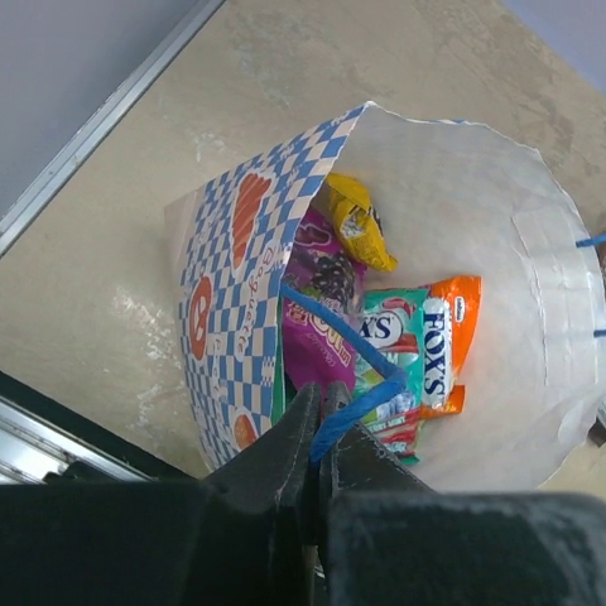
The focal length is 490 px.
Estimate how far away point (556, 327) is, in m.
0.41
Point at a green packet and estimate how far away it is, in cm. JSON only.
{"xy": [392, 321], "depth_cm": 44.8}
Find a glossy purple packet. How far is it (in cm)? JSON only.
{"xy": [322, 272], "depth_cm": 40.8}
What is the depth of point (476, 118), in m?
0.62
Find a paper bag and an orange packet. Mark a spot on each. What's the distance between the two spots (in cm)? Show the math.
Paper bag: at (470, 202), depth ≈ 40.7 cm
Orange packet: at (453, 299), depth ≈ 44.2 cm
Offset in the image plane ≈ 8.0 cm
Depth offset = 44.2 - 40.7 = 3.5 cm
Distance = √(offset in the image plane² + depth offset²) = √(8.0² + 3.5²) = 8.7 cm
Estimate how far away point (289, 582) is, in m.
0.06
